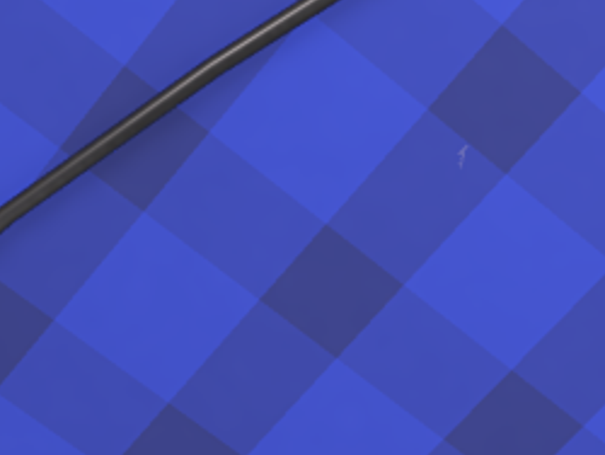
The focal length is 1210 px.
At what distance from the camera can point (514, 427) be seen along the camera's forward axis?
0.23m

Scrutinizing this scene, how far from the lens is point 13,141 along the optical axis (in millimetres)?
202

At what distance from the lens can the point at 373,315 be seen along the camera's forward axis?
21.7 centimetres

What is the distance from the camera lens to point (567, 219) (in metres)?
0.21

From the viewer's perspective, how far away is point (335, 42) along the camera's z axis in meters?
0.20

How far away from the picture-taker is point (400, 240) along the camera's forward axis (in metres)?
0.21

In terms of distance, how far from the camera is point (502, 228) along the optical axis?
0.21 meters

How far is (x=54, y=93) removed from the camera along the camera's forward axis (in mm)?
200
